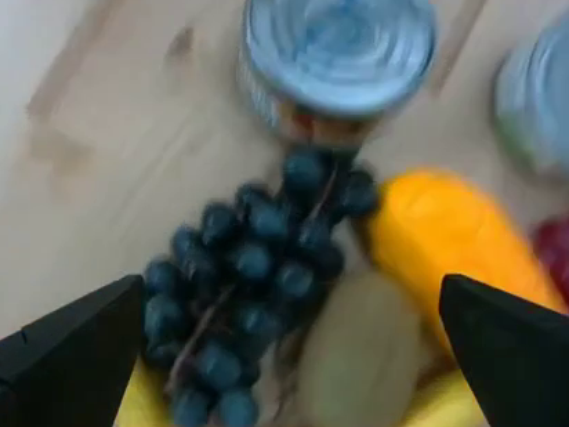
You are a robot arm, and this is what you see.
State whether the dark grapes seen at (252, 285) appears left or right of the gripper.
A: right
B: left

B

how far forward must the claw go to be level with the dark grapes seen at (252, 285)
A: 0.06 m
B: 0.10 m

A

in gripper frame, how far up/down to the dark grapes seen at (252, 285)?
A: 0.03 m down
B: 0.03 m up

A

